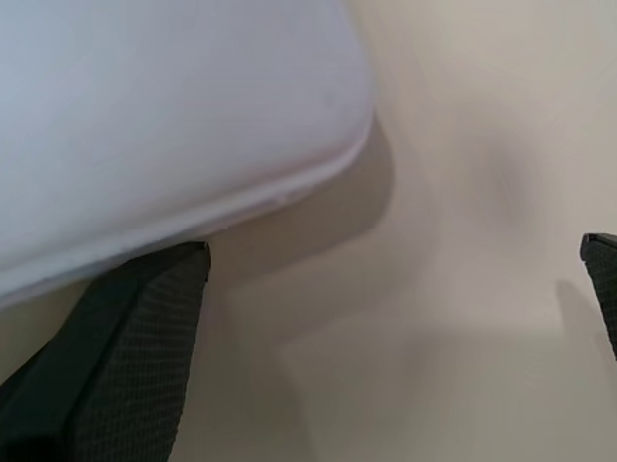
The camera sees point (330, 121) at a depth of 0.093 meters.
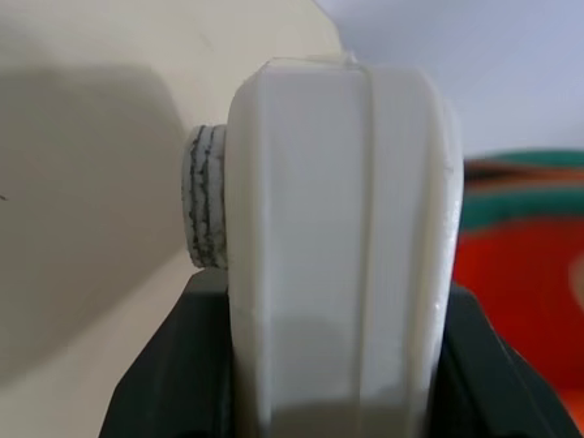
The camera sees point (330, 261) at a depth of 0.062 meters.
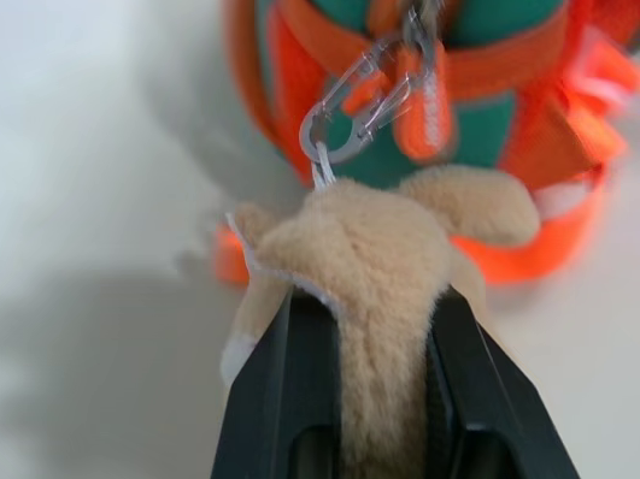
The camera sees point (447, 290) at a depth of 0.074 meters.
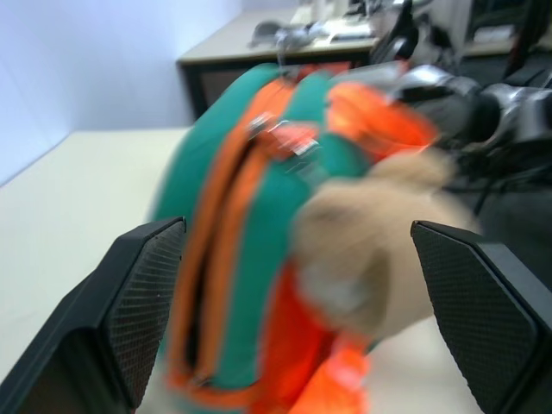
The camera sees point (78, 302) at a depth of 0.061 meters.
